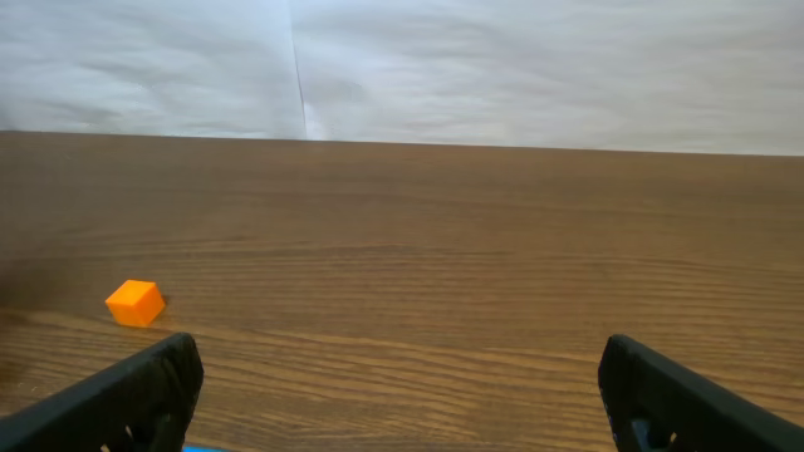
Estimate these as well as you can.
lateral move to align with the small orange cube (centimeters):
left 21.3
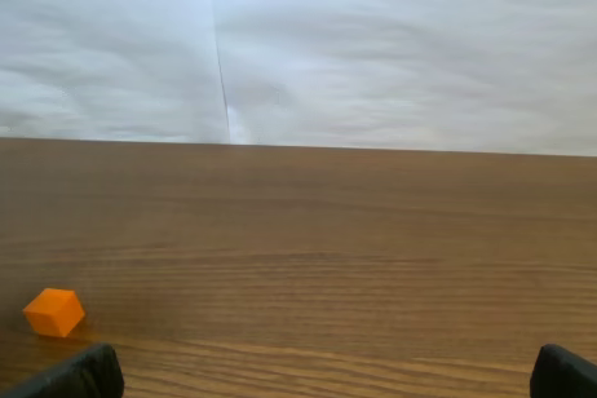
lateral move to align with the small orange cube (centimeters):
left 21.3
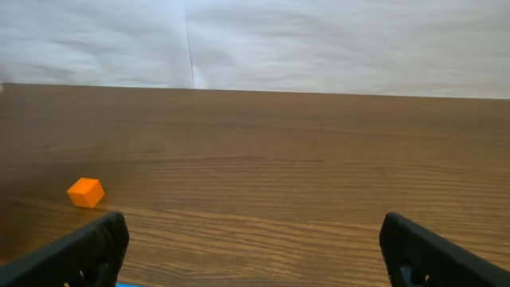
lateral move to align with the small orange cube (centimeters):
left 21.3
